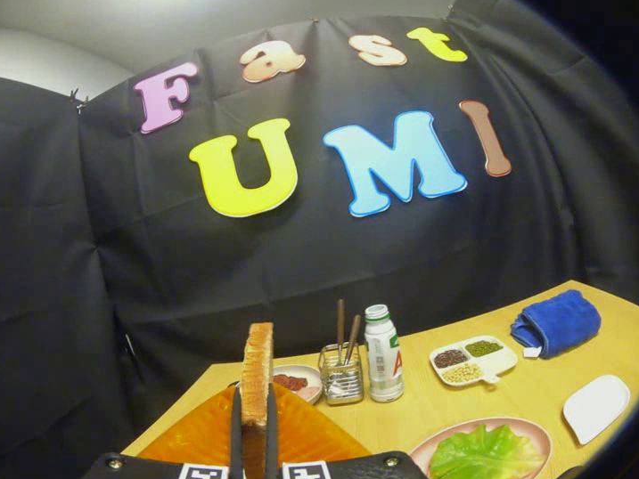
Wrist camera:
Compared to the bread slice at (x=258, y=377), how much farther from the lens is the spot at (x=105, y=136) in mm?
Answer:
The spot at (x=105, y=136) sits 691 millimetres further back.
how much further is the spot at (x=218, y=296) than the spot at (x=327, y=390) from the cam
(in mm)
Answer:
342 millimetres behind.
Need depth of the spot at (x=103, y=185) from the camera. (in mm)
Answer:
The spot at (x=103, y=185) sits about 818 millimetres away.
Work out how far the bread slice at (x=258, y=377) is from the spot at (x=103, y=185). (in mm)
Answer:
About 1042 millimetres.
Length of the straight line joining the spot at (x=131, y=380) and the spot at (x=218, y=296) in mm?
Answer:
Just about 492 millimetres.
How much distance separates the camera from the spot at (x=121, y=398) in mm?
Answer:
Somewhere near 640 millimetres.
